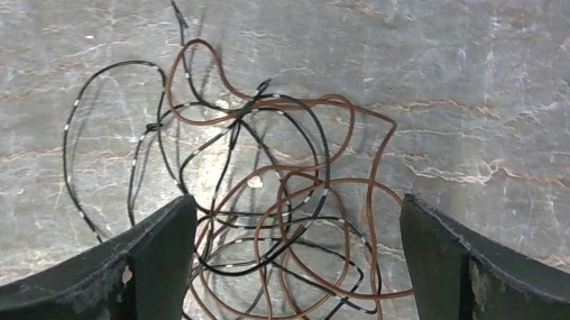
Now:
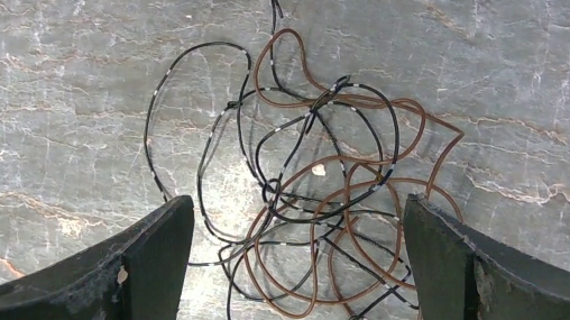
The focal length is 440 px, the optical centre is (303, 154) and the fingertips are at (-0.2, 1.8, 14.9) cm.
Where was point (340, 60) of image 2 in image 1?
[259, 62]
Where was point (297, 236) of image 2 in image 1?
[244, 254]
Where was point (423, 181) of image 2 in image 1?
[364, 178]
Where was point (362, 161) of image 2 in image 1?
[296, 168]
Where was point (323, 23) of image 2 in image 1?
[235, 25]
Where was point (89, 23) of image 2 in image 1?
out of view
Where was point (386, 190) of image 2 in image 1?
[327, 193]
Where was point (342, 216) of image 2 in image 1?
[287, 226]
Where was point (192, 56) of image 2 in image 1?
[101, 80]
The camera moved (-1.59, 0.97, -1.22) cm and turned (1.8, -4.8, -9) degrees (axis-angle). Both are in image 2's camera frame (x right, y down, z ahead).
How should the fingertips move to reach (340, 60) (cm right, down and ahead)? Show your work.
Match in image 1: (259, 62)
Lens distortion: small
With the camera's turn undone = (259, 62) rotated by (-1.8, 4.8, 9) degrees = (310, 74)
Disparity in x = 310 - 340 = -30 px
Pixels from centre = 310 - 303 = 7 px
Depth = (focal length * move right - pixels from centre * move ahead) / disparity = (440 * (-1.59) - 7 * (-1.22)) / (-30) = (-699.6 - (-8.54)) / (-30) = -691.06 / (-30) = 23.0 cm
Right of the camera = (x - centre x) * depth / focal length = (340 - 303) * 23.0 / 440 = 1.9 cm
Down from the camera = (y - centre y) * depth / focal length = (60 - 154) * 23.0 / 440 = -4.9 cm
From the fingertips = (right, down, depth) - fingertips = (1.9, -4.9, 23.0) - (-0.2, 1.8, 14.9) = (2.1, -6.7, 8.1) cm
Would the fingertips close on that exact spot? no
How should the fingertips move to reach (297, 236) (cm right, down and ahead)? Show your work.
Match in image 1: (244, 254)
Lens distortion: small
With the camera's turn undone = (244, 254) rotated by (-1.8, 4.8, 9) degrees = (265, 260)
Disparity in x = 265 - 297 = -32 px
Pixels from centre = 265 - 303 = -38 px
Depth = (focal length * move right - pixels from centre * move ahead) / disparity = (440 * (-1.59) - (-38) * (-1.22)) / (-32) = (-699.6 - 46.36) / (-32) = -745.96 / (-32) = 23.3 cm
Right of the camera = (x - centre x) * depth / focal length = (297 - 303) * 23.3 / 440 = -0.3 cm
Down from the camera = (y - centre y) * depth / focal length = (236 - 154) * 23.3 / 440 = 4.3 cm
From the fingertips = (right, down, depth) - fingertips = (-0.3, 4.3, 23.3) - (-0.2, 1.8, 14.9) = (-0.1, 2.5, 8.4) cm
Would the fingertips close on that exact spot? no
